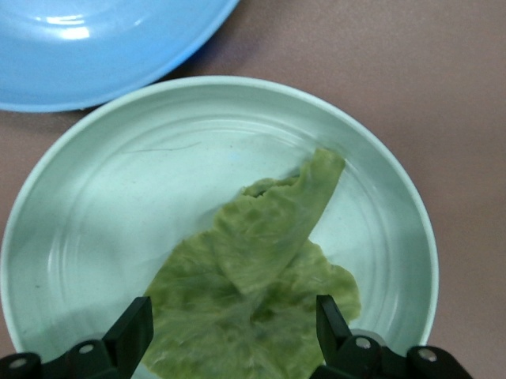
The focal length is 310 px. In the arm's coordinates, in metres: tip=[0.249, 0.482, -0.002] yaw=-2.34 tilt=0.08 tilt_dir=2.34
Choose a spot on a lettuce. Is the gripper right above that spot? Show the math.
Lettuce: pixel (254, 276)
Going straight down, the gripper lands at: (234, 301)
Gap right in the picture ~ 0.010 m
Gap up in the picture ~ 0.021 m
Picture right, in the arm's axes = (cos(yaw), sin(yaw)) = (cos(-2.34), sin(-2.34)) = (-0.696, -0.718)
Picture up, in the arm's axes = (-sin(yaw), cos(yaw)) = (0.718, -0.696)
Move = gap right * picture right + gap up * picture up = 0.010 * (-0.696, -0.718) + 0.021 * (0.718, -0.696) = (0.008, -0.022) m
Target = tip + move = (0.249, 0.482) + (0.008, -0.022) = (0.257, 0.460) m
Length of the move = sqrt(0.008**2 + (-0.022)**2) = 0.023 m
Lined up (within 0.02 m)? 0.023 >= 0.02, so no
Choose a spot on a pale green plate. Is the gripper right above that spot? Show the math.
Pale green plate: pixel (95, 157)
Going straight down, the gripper lands at: (234, 301)
Gap right in the picture ~ -0.061 m
Gap up in the picture ~ 0.079 m
Picture right, in the arm's axes = (cos(yaw), sin(yaw)) = (cos(-2.34), sin(-2.34)) = (-0.696, -0.718)
Picture up, in the arm's axes = (-sin(yaw), cos(yaw)) = (0.718, -0.696)
Move = gap right * picture right + gap up * picture up = -0.061 * (-0.696, -0.718) + 0.079 * (0.718, -0.696) = (0.099, -0.011) m
Target = tip + move = (0.249, 0.482) + (0.099, -0.011) = (0.348, 0.471) m
Length of the move = sqrt(0.099**2 + (-0.011)**2) = 0.100 m
Lined up (within 0.02 m)? 0.100 >= 0.02, so no
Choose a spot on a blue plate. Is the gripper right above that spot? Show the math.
Blue plate: pixel (103, 39)
Going straight down, the gripper lands at: (234, 301)
Gap right in the picture ~ -0.058 m
Gap up in the picture ~ 0.132 m
Picture right, in the arm's axes = (cos(yaw), sin(yaw)) = (cos(-2.34), sin(-2.34)) = (-0.696, -0.718)
Picture up, in the arm's axes = (-sin(yaw), cos(yaw)) = (0.718, -0.696)
Move = gap right * picture right + gap up * picture up = -0.058 * (-0.696, -0.718) + 0.132 * (0.718, -0.696) = (0.135, -0.050) m
Target = tip + move = (0.249, 0.482) + (0.135, -0.050) = (0.384, 0.432) m
Length of the move = sqrt(0.135**2 + (-0.050)**2) = 0.144 m
Lined up (within 0.02 m)? 0.144 >= 0.02, so no
